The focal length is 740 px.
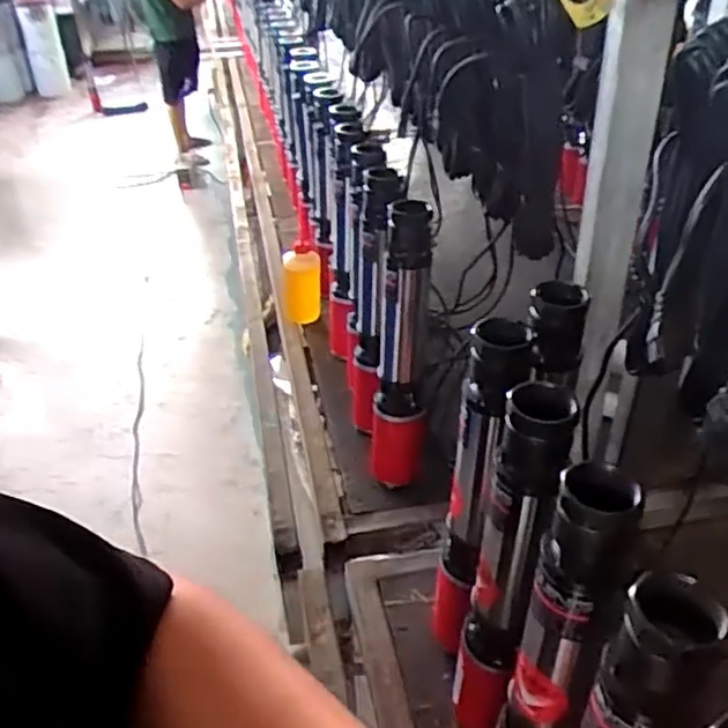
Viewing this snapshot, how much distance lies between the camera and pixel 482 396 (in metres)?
0.69

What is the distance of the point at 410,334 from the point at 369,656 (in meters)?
0.42

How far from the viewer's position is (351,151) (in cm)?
114.7

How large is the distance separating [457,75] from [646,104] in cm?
25.7

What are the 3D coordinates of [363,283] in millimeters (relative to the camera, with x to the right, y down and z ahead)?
(-1, -125, 1150)

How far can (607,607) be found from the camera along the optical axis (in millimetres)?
518

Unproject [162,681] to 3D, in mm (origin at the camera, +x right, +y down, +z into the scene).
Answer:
(-116, 182, 423)

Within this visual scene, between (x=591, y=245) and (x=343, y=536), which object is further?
(x=343, y=536)

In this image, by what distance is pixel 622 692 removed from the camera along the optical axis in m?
0.45

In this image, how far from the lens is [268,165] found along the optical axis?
235.7 cm

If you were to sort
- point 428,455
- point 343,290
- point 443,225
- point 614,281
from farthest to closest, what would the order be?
point 443,225 → point 343,290 → point 428,455 → point 614,281

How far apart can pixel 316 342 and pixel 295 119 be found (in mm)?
563

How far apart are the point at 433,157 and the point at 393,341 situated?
1037 millimetres

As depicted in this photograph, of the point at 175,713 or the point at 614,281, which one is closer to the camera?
the point at 175,713

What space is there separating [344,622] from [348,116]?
2.810 ft

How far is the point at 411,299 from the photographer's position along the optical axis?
96.4 centimetres

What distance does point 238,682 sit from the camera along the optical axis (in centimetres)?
40.7

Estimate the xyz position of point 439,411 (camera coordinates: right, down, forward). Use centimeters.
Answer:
(12.0, 7.6, 117.1)

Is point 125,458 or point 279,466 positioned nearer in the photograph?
point 279,466

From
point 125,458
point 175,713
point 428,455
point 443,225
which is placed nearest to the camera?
point 175,713

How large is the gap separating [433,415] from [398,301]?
25.8cm

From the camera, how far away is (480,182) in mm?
1295

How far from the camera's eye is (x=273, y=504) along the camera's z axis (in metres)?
1.11
